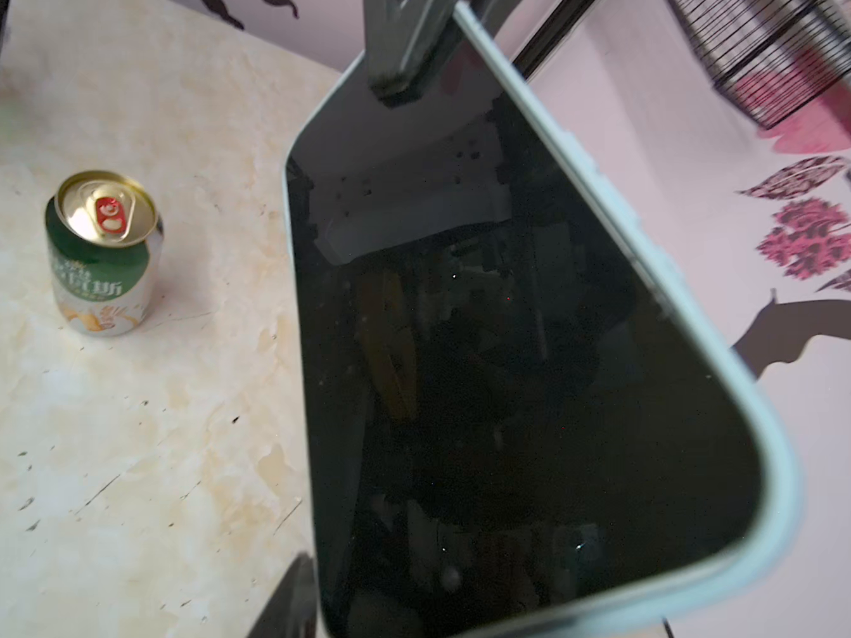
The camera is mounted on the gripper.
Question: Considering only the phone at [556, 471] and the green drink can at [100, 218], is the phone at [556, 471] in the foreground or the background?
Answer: the foreground

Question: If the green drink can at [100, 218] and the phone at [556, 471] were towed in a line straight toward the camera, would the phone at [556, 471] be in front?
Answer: yes

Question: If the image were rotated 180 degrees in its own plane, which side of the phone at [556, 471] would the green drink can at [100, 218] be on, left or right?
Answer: right

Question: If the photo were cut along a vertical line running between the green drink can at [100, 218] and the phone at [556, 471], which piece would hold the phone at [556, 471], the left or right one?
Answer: right

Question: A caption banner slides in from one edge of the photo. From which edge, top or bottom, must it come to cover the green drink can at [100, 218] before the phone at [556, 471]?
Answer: top

